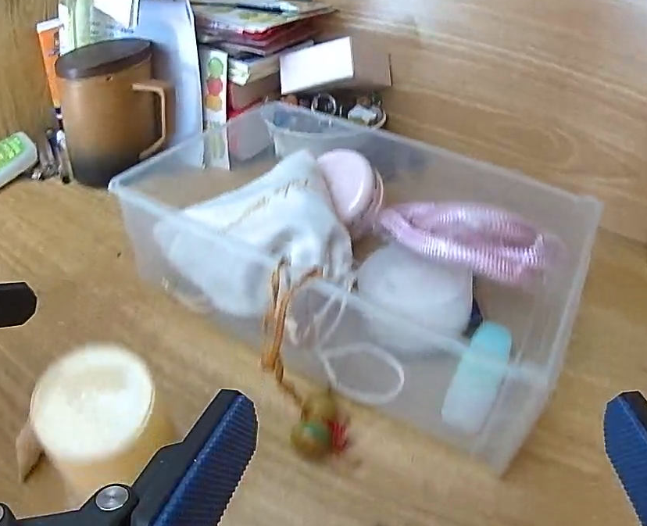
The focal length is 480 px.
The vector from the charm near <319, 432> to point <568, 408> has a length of 5.5 in.
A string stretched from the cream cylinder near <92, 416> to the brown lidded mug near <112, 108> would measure 11.4 in.
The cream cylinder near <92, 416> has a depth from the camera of 6.2 in.
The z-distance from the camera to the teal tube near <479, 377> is 6.9 in.
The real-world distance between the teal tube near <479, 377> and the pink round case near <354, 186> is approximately 6.6 in.
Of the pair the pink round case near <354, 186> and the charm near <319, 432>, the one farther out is the pink round case.
